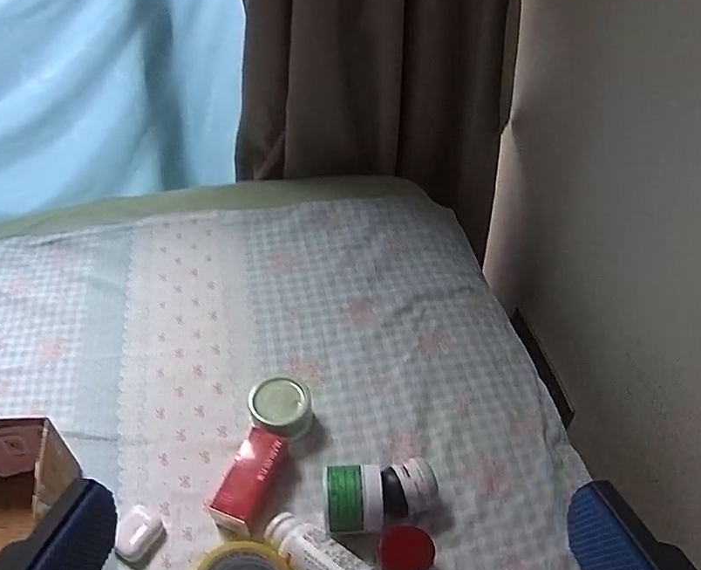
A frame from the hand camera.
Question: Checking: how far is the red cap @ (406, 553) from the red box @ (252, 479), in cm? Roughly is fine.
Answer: Around 16 centimetres, point to point.

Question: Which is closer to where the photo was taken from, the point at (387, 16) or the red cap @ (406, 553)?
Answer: Closer: the red cap @ (406, 553)

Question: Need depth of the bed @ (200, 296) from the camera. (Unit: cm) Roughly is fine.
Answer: Looks like 72 centimetres.

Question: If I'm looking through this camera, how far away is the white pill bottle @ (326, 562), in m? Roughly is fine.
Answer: Roughly 0.42 metres from the viewpoint.

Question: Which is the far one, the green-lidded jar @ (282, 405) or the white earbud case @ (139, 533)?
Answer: The farther one is the green-lidded jar.

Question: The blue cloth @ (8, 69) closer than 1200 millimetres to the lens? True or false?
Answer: true

